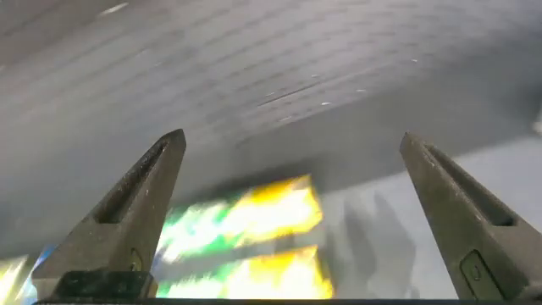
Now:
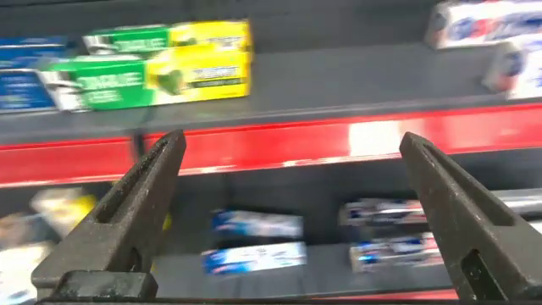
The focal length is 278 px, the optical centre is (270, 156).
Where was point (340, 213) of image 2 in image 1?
hidden
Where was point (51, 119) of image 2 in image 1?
out of view
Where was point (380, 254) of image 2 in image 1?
out of view
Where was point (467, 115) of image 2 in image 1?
out of view
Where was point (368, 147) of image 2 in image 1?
out of view
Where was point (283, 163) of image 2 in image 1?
out of view
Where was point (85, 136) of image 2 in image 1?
out of view
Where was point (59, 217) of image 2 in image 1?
out of view
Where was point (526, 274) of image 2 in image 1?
on the gripper
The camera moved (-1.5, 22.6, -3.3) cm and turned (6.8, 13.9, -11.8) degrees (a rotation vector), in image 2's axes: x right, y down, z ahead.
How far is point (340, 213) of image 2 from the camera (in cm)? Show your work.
Same point in image 1: hidden, so can't triangulate
Depth: about 64.2 cm
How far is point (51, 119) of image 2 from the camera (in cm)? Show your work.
Same point in image 1: out of view, so can't triangulate
Depth: about 26.6 cm
